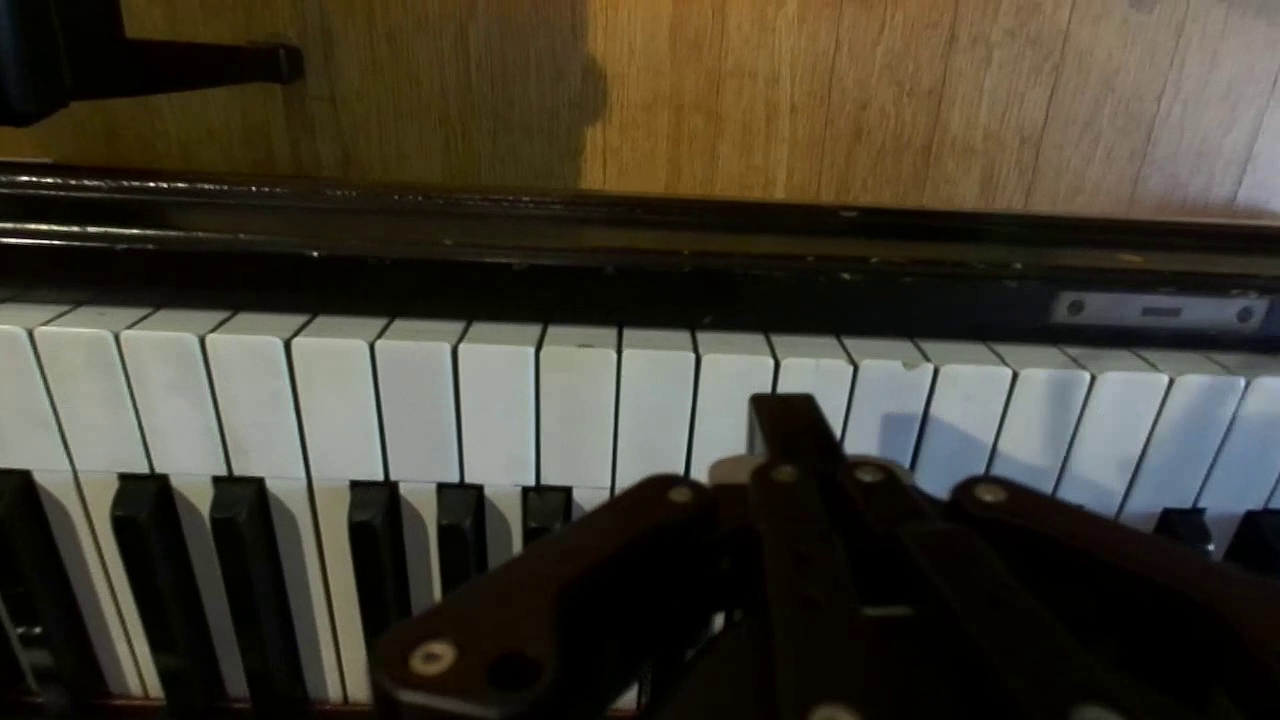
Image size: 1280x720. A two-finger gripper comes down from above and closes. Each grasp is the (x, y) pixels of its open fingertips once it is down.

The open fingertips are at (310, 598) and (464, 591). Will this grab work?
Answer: Yes

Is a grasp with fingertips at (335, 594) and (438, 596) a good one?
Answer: Yes

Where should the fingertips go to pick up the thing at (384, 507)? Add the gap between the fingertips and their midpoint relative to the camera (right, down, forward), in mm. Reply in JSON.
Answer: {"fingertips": [[371, 448], [386, 648]], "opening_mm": 80, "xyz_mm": [-85, 62, 236]}

